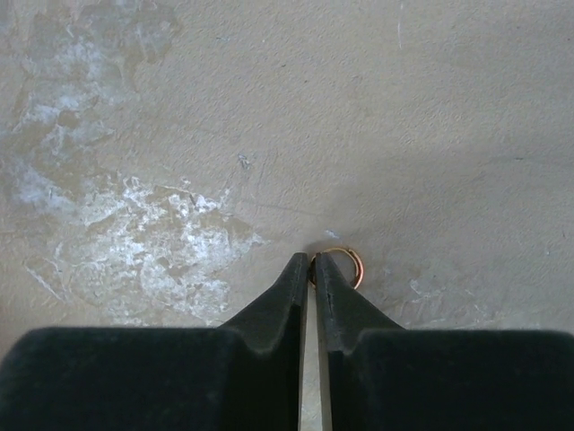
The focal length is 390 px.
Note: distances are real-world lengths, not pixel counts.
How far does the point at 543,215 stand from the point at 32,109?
0.661ft

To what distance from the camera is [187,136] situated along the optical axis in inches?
6.03

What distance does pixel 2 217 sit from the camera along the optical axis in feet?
0.551

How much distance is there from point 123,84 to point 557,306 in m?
0.189

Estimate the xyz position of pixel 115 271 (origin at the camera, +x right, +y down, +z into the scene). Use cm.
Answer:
(-7.0, 2.3, 16.5)

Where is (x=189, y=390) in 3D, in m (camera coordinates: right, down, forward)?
(-0.008, 0.014, 0.031)

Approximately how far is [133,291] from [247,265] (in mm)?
50

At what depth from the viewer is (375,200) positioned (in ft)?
0.482

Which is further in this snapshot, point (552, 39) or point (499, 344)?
point (552, 39)

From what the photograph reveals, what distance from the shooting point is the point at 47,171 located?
16.3cm

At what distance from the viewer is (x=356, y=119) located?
0.472ft

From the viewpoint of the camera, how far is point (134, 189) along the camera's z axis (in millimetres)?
159

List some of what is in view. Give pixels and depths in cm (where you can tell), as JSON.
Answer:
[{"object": "gold ring", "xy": [341, 268]}, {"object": "table", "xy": [511, 135], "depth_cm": 13.7}]

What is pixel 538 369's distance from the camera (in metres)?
0.030

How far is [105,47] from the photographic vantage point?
153 mm

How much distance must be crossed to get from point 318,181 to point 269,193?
0.064 ft

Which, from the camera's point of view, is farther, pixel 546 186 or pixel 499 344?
pixel 546 186
